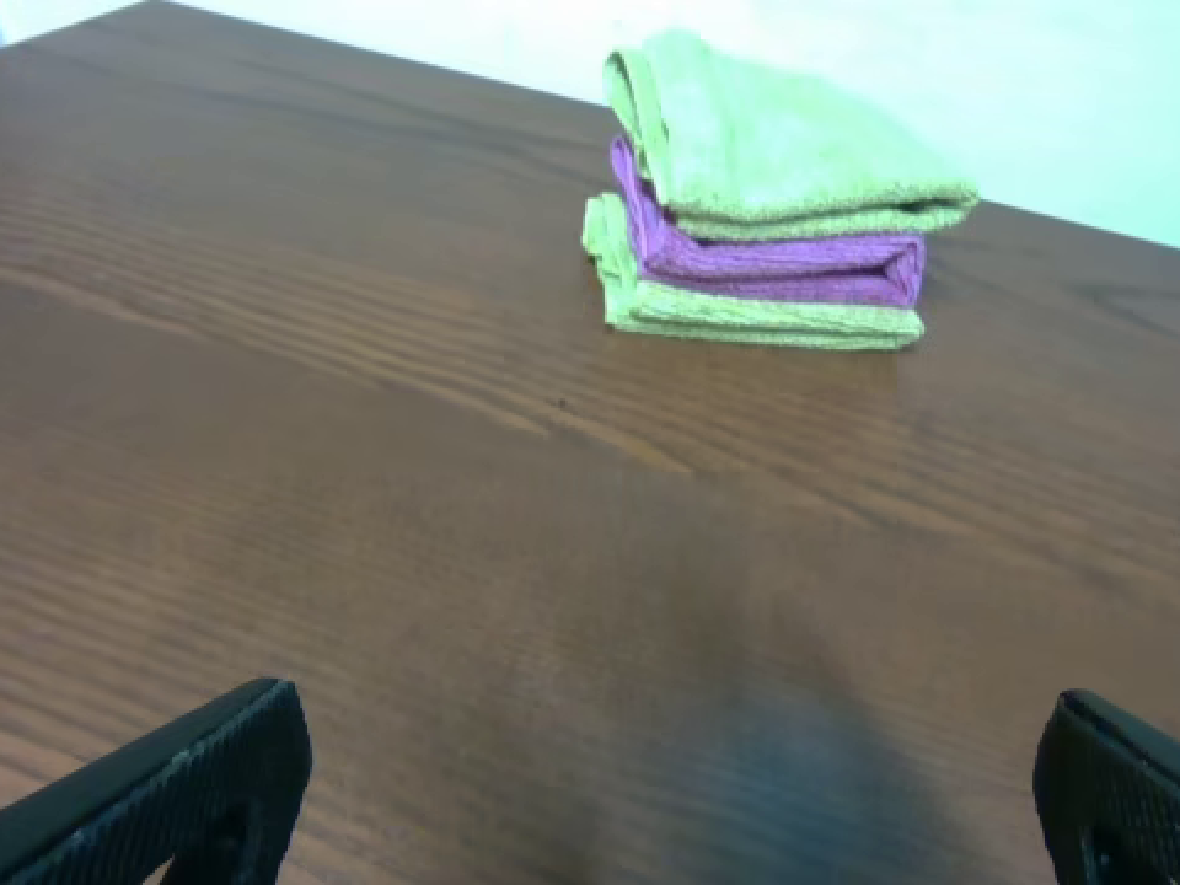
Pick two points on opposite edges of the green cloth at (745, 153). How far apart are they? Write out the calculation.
Real span ~ 16.4 cm
Edges: (612, 106), (948, 225)
Span in the image = sqrt((948 - 612)**2 + (225 - 106)**2) = 356 px
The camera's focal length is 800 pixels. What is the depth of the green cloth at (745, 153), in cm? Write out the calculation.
Depth = focal length * real span / span in the image = 800 * 16.4 / 356 = 36.9 cm
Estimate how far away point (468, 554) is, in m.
0.281
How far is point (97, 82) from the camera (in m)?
0.503
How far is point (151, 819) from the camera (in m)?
0.069
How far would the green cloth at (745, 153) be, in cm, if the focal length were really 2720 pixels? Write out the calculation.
Depth = focal length * real span / span in the image = 2720 * 16.4 / 356 = 125.3 cm
